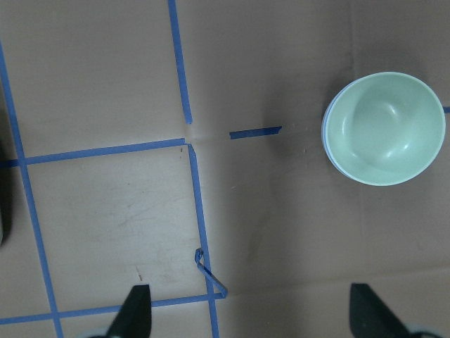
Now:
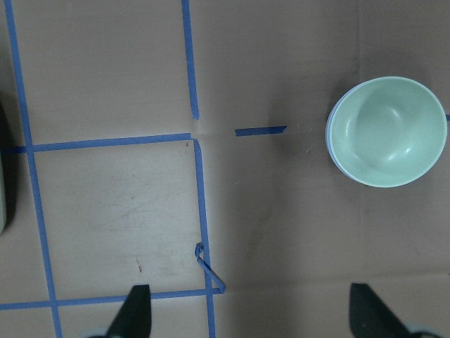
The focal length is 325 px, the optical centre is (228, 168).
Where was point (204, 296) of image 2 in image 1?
[206, 302]
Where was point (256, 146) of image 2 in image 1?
[251, 149]
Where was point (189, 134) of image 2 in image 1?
[183, 139]
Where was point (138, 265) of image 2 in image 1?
[138, 273]
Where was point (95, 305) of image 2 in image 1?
[97, 315]
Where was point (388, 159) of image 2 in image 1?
[386, 156]
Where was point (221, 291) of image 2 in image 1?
[223, 295]
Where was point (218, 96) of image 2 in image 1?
[210, 100]
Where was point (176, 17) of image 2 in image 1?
[164, 20]
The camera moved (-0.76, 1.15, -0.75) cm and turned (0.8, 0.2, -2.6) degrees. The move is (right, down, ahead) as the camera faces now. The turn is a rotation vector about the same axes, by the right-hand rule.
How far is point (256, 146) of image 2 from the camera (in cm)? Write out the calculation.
Same point in image 1: (251, 149)
Lens distortion: small
Corrected for the turn = (251, 149) rotated by (-0.8, -0.2, 2.6) degrees = (251, 155)
Parallax in y = 155 - 146 = 9 px, too small to triangulate
Estimated depth ≈ 47.1 cm
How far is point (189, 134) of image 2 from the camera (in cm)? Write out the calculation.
Same point in image 1: (183, 139)
Lens distortion: small
Corrected for the turn = (183, 139) rotated by (-0.8, -0.2, 2.6) degrees = (183, 142)
Parallax in y = 142 - 134 = 8 px, too small to triangulate
Estimated depth ≈ 46.7 cm
